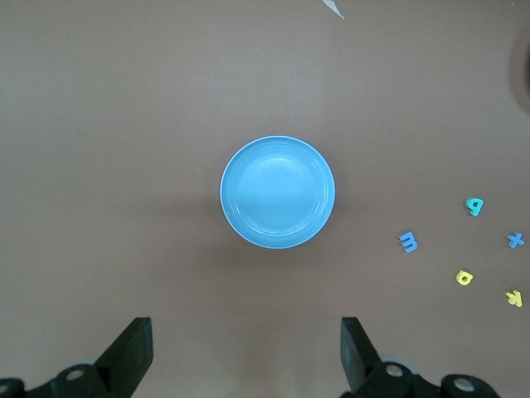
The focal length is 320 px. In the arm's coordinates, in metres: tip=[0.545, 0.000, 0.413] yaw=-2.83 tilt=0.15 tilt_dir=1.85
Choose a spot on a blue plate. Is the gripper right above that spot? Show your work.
Blue plate: at (277, 182)
Going straight down, the gripper lands at: (262, 183)
Gap right in the picture ≈ 0.027 m
Gap up in the picture ≈ 0.001 m
Picture right, in the arm's axes = (cos(yaw), sin(yaw)) = (cos(-2.83), sin(-2.83)) = (-0.952, -0.307)
Picture up, in the arm's axes = (-sin(yaw), cos(yaw)) = (0.307, -0.952)
Move = gap right * picture right + gap up * picture up = 0.027 * (-0.952, -0.307) + 0.001 * (0.307, -0.952) = (-0.025, -0.009) m
New position = tip + move = (0.545, 0.000) + (-0.025, -0.009) = (0.520, -0.009) m
Length of the move = sqrt((-0.025)^2 + (-0.009)^2) = 0.027 m
Lined up (within 0.02 m)? 0.027 >= 0.02, so no
